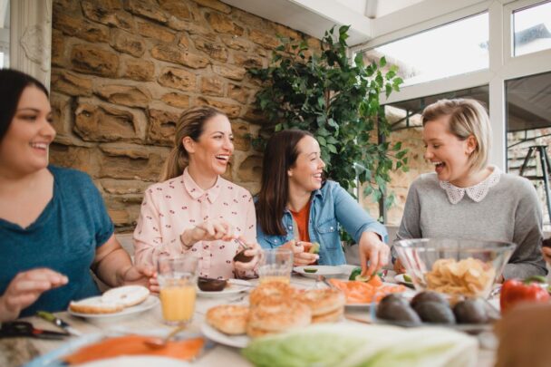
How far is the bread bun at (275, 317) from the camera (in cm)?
74.6
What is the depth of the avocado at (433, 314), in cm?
71.9
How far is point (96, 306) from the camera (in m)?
0.948
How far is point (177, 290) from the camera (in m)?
0.937
